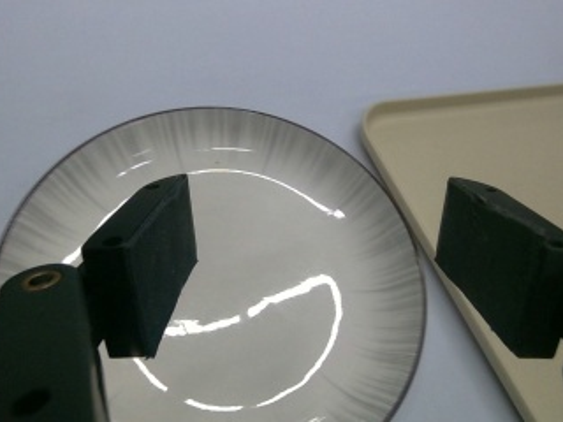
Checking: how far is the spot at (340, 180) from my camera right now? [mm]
217
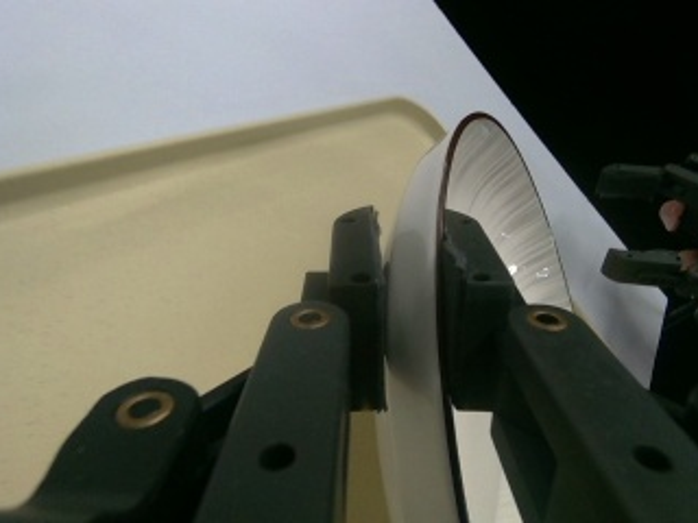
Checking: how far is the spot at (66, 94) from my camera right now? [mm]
185
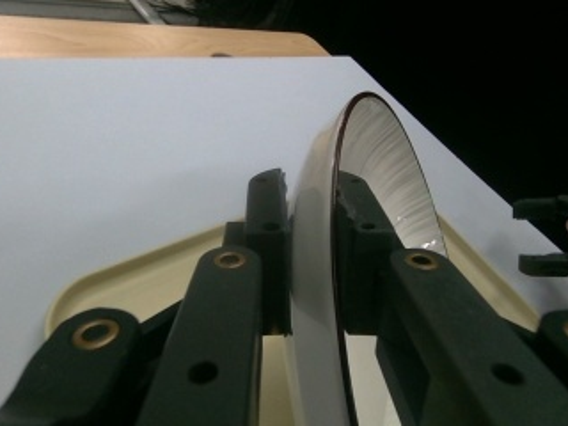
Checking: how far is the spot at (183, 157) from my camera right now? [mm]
335
